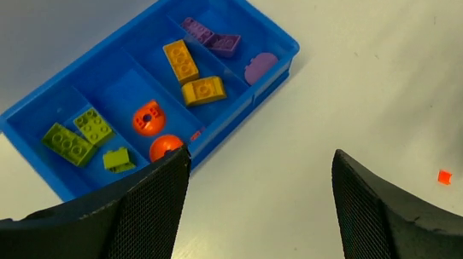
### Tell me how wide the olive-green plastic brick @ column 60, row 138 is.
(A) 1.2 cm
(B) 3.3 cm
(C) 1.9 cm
(B)

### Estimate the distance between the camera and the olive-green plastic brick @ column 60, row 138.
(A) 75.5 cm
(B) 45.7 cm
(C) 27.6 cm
(B)

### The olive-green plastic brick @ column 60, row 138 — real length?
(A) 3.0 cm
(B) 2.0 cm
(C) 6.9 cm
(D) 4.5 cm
(C)

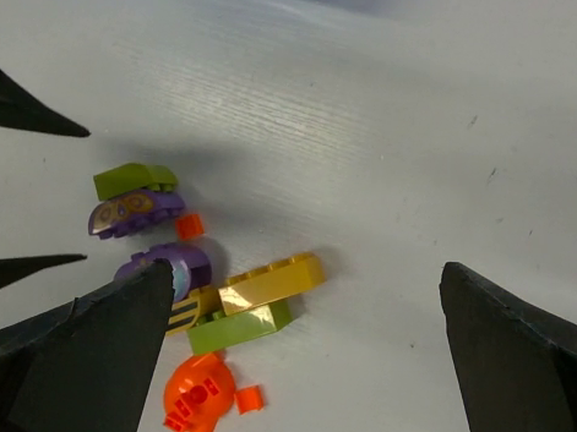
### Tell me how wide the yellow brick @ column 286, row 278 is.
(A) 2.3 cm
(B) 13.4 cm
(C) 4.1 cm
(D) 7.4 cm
(A)

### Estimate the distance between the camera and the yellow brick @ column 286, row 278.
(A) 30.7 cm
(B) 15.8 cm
(A)

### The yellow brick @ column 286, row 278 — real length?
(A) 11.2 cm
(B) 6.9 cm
(B)

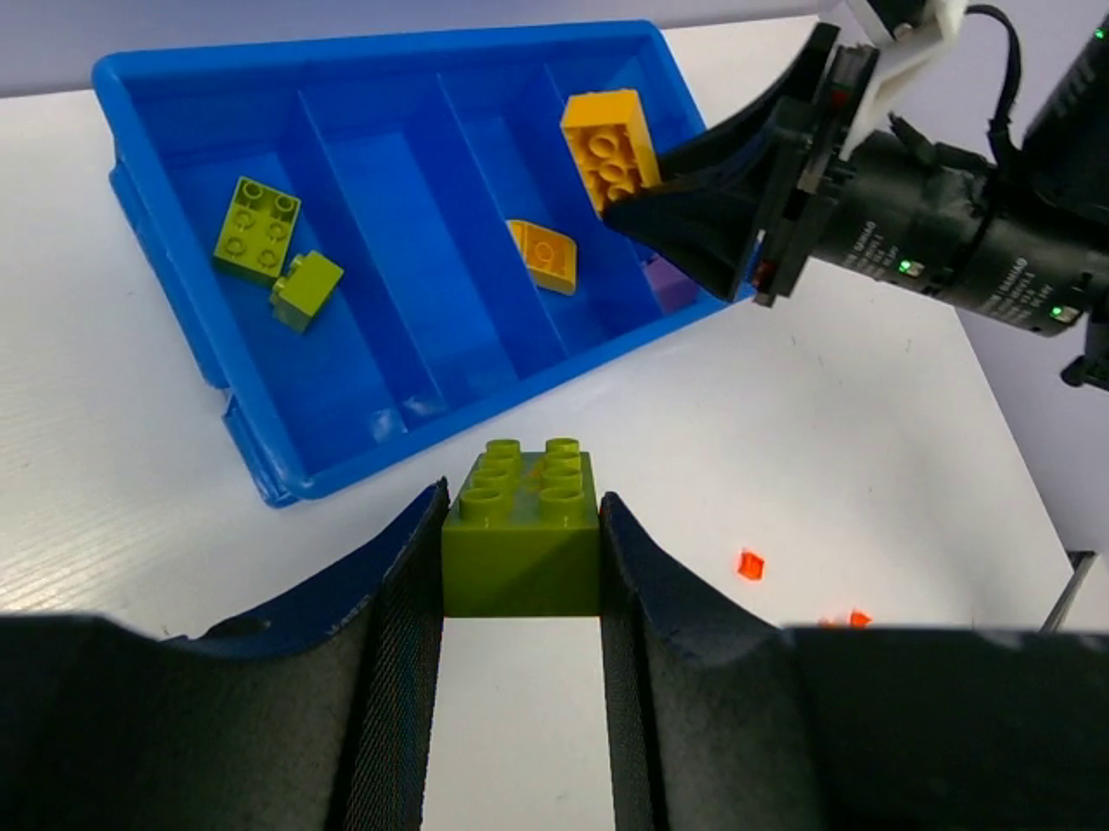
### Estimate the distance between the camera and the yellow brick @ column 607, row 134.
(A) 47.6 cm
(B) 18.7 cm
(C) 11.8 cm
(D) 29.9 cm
(D)

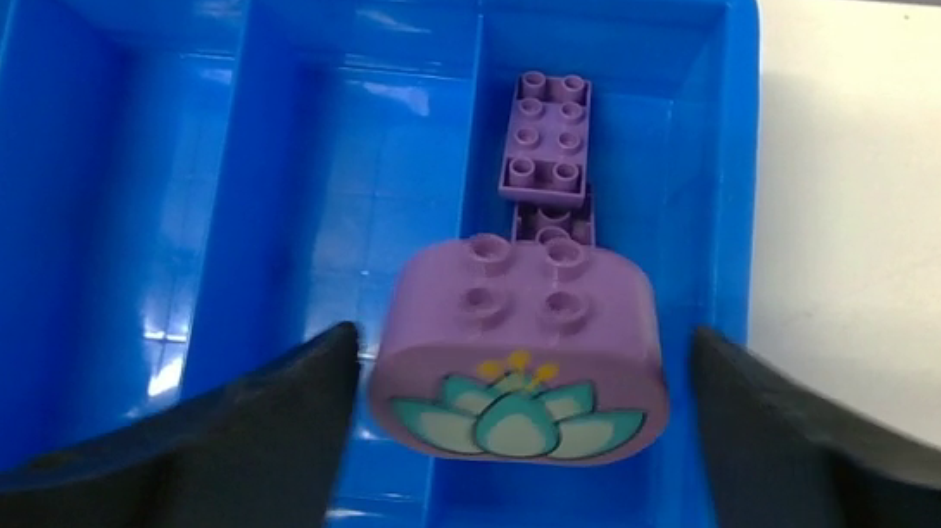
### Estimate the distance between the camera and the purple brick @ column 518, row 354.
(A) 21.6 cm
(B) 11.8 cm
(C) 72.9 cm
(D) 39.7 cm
(B)

